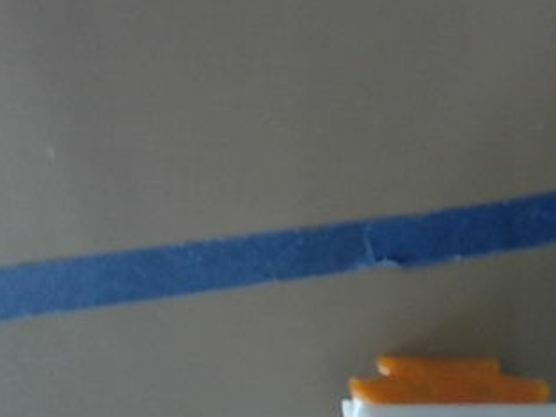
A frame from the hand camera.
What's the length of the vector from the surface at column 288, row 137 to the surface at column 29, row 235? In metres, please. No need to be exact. The direct distance between the surface at column 288, row 137 and the surface at column 29, row 235 works out to 0.05 m.
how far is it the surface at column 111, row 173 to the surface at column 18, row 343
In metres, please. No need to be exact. From the surface at column 111, row 173 to the surface at column 18, row 343 it is 0.04 m.
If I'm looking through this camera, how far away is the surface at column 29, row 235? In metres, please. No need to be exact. The distance from the camera to the surface at column 29, row 235 is 0.15 m.
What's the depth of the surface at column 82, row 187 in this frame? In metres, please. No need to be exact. The camera depth at the surface at column 82, row 187 is 0.15 m.
